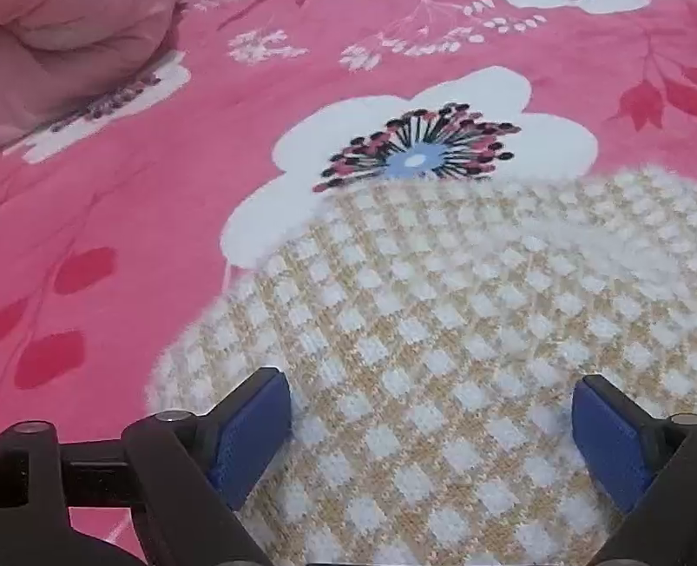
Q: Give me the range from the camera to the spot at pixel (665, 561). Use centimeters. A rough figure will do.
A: 6cm
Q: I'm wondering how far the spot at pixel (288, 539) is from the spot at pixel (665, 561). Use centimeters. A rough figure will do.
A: 9cm
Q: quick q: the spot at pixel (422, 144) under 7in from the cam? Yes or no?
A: no
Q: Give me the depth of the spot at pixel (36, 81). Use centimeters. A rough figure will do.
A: 62cm
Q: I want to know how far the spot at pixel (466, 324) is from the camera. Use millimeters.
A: 166mm
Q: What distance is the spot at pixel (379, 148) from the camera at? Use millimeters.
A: 438mm
